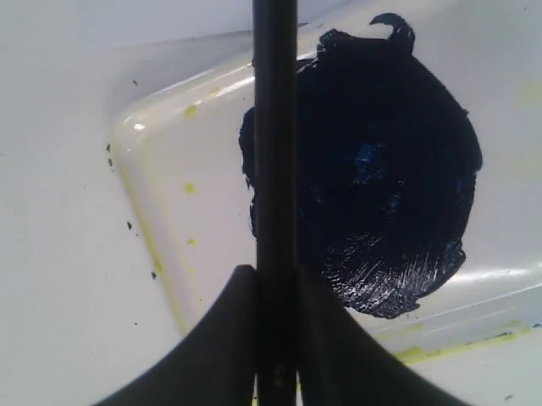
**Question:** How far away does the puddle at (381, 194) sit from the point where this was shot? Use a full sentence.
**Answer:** Measured from the camera, the puddle at (381, 194) is 0.236 metres away.

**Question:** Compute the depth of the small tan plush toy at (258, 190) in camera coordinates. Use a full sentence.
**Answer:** I'd need a view that shows the small tan plush toy, and this one doesn't.

